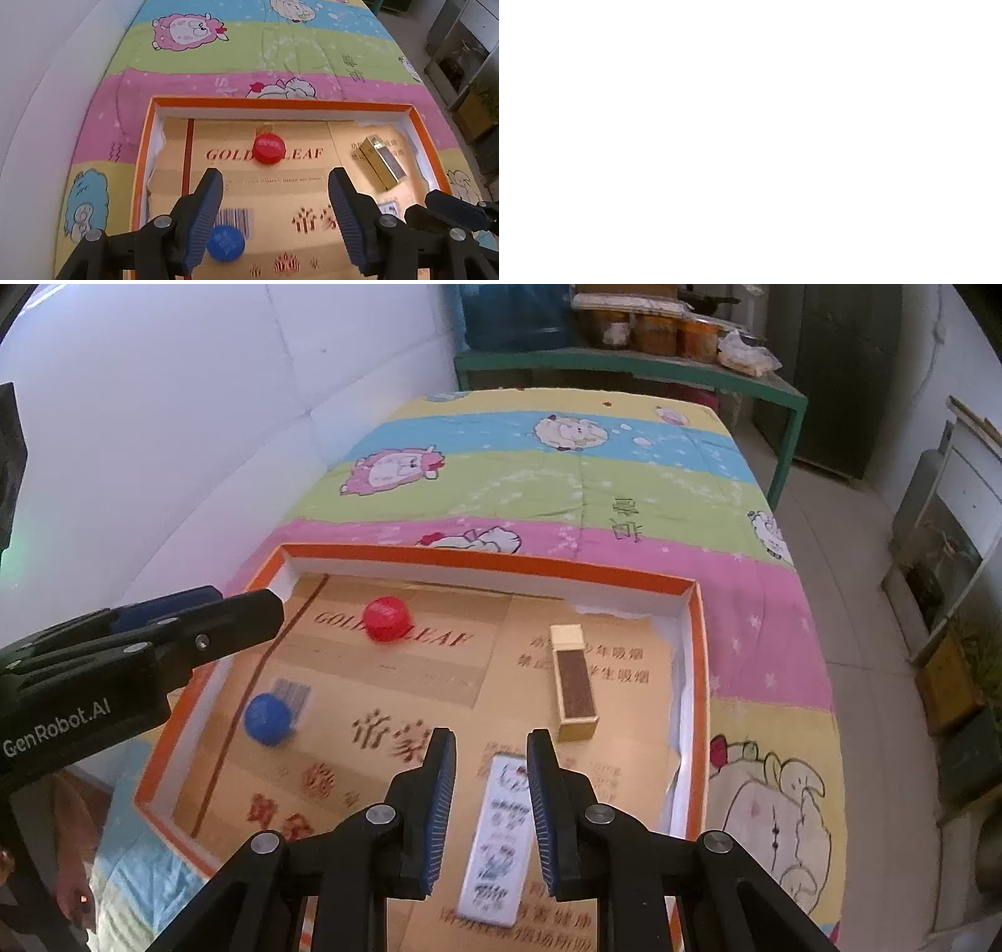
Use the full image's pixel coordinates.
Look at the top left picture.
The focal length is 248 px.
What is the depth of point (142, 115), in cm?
23.8
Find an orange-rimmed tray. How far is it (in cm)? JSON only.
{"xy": [280, 104], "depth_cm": 24.9}
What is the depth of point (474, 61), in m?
1.09
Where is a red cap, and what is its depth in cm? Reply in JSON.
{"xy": [268, 148], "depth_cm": 22.8}
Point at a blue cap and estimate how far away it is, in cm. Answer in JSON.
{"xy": [226, 242], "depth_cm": 16.0}
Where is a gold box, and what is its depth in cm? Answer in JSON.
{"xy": [382, 162], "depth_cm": 23.3}
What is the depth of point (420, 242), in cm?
6.6
